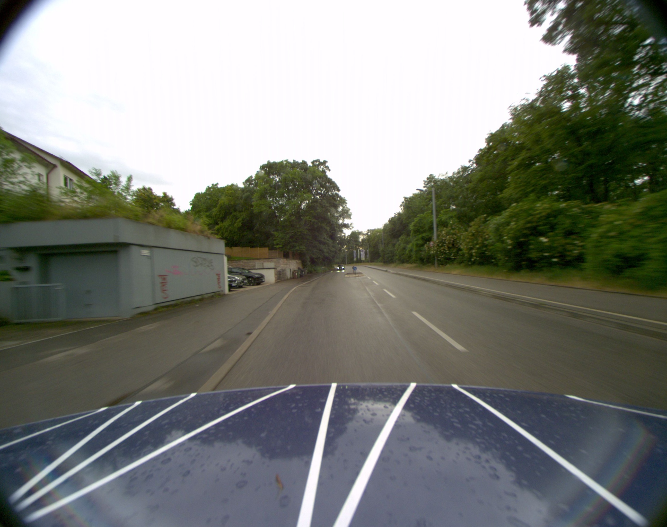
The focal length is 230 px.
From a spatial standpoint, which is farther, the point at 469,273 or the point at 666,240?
the point at 469,273

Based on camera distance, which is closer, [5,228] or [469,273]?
[5,228]

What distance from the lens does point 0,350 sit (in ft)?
16.2

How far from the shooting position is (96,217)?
7092 mm

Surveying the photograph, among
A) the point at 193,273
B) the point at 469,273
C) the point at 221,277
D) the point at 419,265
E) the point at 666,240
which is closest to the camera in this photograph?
the point at 666,240

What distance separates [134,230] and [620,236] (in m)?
15.6

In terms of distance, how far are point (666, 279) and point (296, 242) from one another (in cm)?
3102

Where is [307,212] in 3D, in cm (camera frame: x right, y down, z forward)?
(-364, -698, 3066)

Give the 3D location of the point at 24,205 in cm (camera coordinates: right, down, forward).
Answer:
(-935, -182, 706)

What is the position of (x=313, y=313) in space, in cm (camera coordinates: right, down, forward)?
(-74, 162, 805)

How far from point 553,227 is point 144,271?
19.3 meters

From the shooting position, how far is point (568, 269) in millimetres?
9763

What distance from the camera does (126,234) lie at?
7.18 m

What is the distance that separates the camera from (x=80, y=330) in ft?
21.2

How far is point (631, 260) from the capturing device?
282 inches

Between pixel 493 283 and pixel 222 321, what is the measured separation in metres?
11.0

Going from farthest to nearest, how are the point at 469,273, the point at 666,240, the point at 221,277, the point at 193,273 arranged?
the point at 469,273
the point at 221,277
the point at 193,273
the point at 666,240

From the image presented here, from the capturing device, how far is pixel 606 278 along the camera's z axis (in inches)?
318

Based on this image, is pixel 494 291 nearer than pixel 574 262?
Yes

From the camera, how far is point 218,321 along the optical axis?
707 centimetres

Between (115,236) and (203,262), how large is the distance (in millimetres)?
4154

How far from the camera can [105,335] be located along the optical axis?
19.5 feet

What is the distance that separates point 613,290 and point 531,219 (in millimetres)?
5689
